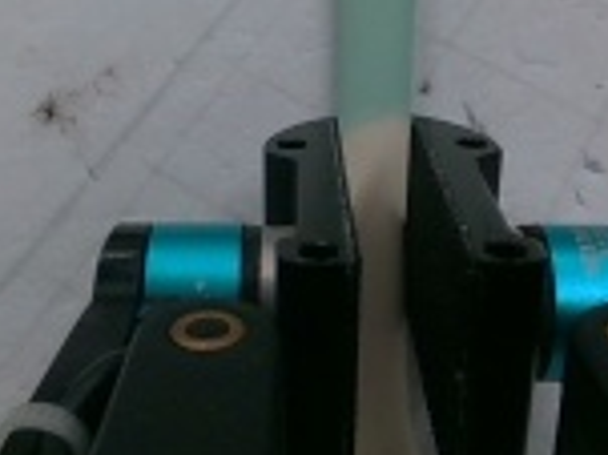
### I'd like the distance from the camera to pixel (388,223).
Pixel (388,223) sits about 4 inches away.

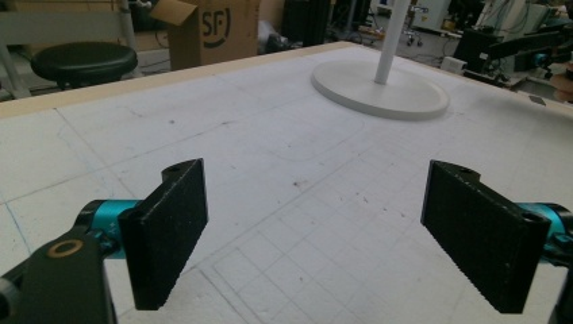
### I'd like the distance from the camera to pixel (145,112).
Pixel (145,112) sits about 12 inches away.

